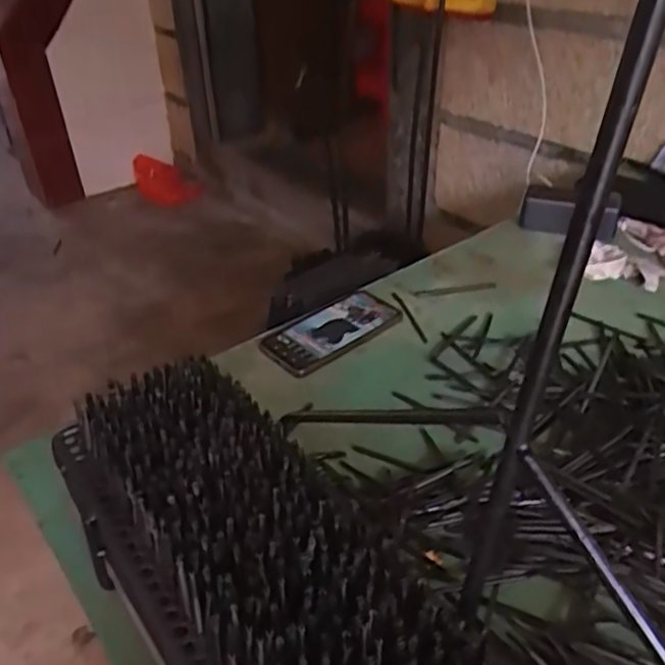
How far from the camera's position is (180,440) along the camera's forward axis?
442mm

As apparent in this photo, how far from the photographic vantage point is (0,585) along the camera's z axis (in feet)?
4.030

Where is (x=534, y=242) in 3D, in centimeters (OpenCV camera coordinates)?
(28.2, -12.6, 90.3)

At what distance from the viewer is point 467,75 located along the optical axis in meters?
1.384

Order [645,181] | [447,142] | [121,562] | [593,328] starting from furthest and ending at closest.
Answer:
[447,142] > [645,181] > [593,328] > [121,562]

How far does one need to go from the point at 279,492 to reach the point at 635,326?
52.5 centimetres

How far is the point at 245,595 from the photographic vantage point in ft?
1.135

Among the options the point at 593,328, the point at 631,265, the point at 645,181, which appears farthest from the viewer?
the point at 645,181

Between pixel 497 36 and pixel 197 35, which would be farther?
pixel 197 35

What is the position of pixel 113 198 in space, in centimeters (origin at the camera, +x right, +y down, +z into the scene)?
(-90.2, -55.3, 267.0)

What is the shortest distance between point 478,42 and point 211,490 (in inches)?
47.35

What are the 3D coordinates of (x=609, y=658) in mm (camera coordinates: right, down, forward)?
(185, 218, 432)

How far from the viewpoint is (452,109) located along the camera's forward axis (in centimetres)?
145.7

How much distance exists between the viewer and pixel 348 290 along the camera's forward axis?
0.827 m

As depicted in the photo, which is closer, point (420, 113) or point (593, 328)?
point (593, 328)

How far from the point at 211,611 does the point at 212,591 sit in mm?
10

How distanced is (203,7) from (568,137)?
51.69 inches

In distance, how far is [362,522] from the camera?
38.9 centimetres

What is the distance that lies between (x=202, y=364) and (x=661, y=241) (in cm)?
69.0

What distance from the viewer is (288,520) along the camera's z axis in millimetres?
387

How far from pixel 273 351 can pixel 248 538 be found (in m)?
0.356

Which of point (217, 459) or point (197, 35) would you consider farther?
point (197, 35)

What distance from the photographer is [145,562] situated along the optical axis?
1.355 feet
